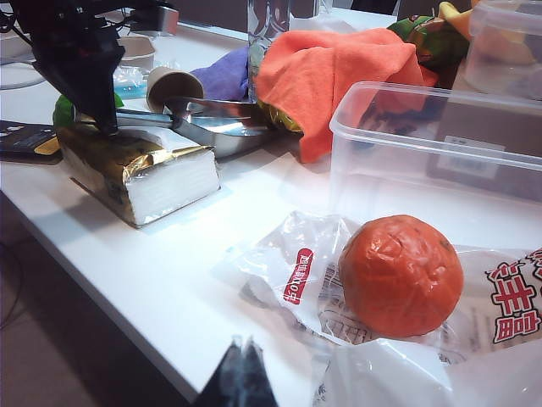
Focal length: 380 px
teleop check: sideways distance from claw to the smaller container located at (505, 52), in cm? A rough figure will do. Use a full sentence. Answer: The left-right offset of the smaller container located at (505, 52) with respect to the end effector is 25 centimeters to the right.
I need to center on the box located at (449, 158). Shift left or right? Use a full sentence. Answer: To bring the tool in line with the box located at (449, 158), nudge it right.
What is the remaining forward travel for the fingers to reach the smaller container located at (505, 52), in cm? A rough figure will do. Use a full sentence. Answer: Looking down the gripper's axis, the fingertips are behind the smaller container located at (505, 52) by 35 centimeters.
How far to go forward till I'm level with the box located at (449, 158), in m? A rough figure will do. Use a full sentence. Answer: The approach depth from the fingertips to the box located at (449, 158) is about 0.20 meters.
